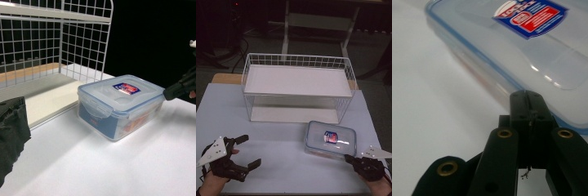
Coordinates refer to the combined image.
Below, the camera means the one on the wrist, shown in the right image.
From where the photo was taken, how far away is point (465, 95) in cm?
19.9

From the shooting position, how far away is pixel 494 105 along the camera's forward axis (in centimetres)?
18.6

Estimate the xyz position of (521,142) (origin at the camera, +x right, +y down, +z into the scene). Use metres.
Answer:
(0.014, 0.020, 0.080)

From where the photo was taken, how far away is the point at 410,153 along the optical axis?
17.4 centimetres

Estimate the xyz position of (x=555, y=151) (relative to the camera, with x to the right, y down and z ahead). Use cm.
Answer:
(2.5, 2.0, 6.5)

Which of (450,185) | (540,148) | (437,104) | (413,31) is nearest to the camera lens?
(450,185)

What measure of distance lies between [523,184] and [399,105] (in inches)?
6.07

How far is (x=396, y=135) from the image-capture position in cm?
18.6

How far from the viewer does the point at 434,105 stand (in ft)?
0.651

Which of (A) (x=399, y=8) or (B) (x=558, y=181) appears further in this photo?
(A) (x=399, y=8)

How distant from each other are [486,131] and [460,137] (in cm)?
2.6

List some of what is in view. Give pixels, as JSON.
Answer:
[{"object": "box", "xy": [562, 52]}]

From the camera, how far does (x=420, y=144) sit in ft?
0.579

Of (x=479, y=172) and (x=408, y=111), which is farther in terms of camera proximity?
(x=408, y=111)

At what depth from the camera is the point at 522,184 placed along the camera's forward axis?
5.60 inches

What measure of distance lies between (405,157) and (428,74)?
0.098 meters

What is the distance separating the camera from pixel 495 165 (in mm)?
56

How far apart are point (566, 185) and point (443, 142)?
134 millimetres
